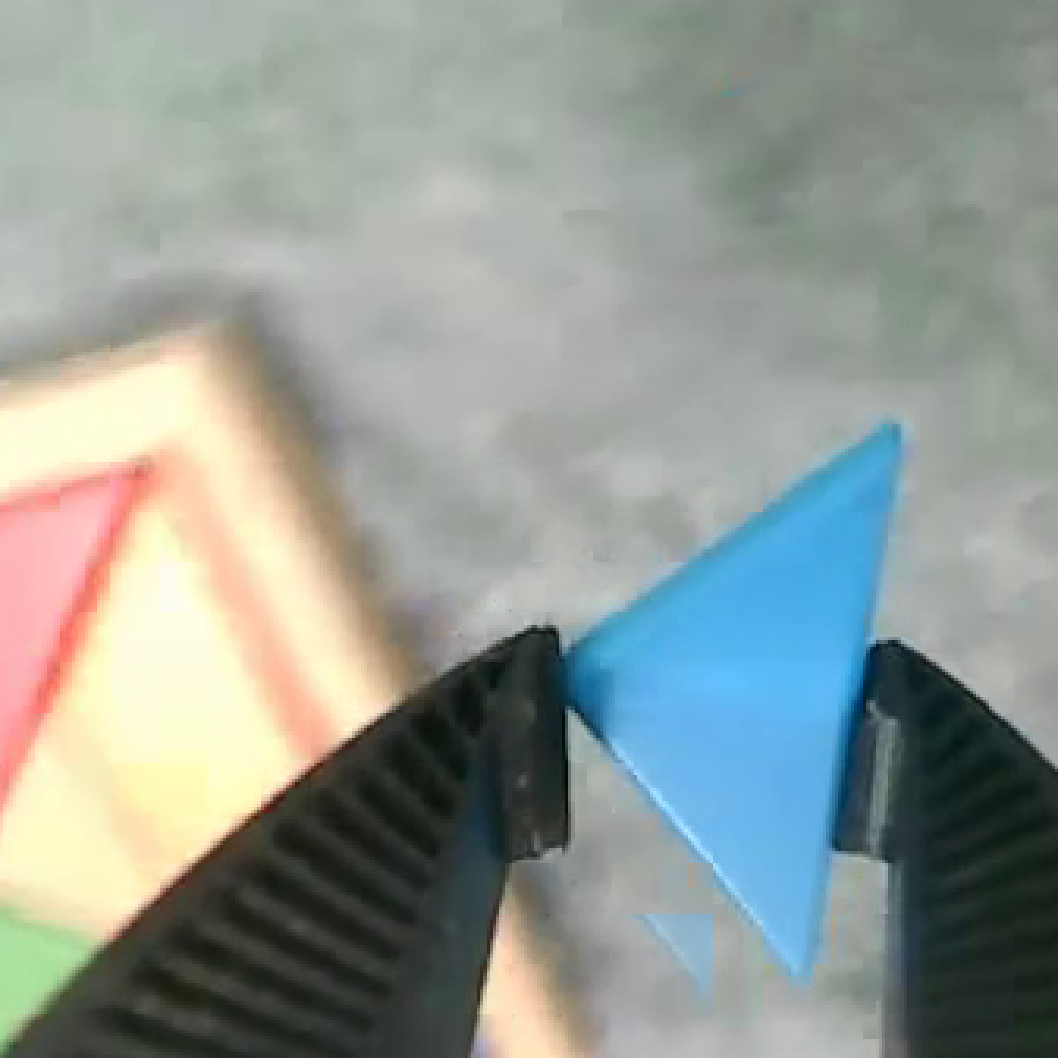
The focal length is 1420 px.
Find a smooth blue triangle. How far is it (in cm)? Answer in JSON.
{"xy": [745, 651], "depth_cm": 12.0}
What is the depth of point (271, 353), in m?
0.155
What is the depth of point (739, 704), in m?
0.120
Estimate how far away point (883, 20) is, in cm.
13.5
